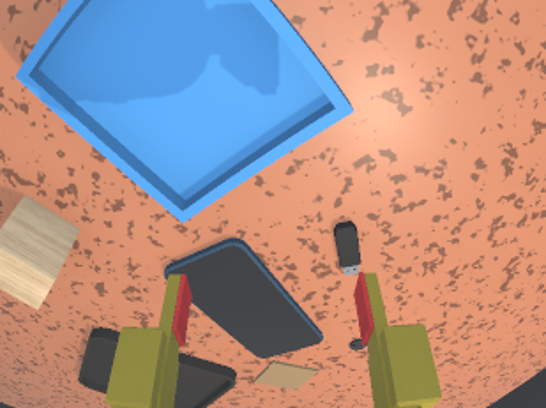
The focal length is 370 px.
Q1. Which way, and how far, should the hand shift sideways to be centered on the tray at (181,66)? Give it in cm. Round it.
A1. left: 5

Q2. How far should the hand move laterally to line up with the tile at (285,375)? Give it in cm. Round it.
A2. right: 2

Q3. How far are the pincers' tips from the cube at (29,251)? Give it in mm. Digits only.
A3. 187

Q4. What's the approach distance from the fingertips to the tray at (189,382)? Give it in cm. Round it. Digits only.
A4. 9

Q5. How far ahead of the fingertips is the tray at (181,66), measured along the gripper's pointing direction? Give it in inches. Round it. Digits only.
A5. 4

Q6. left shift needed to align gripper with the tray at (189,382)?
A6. yep

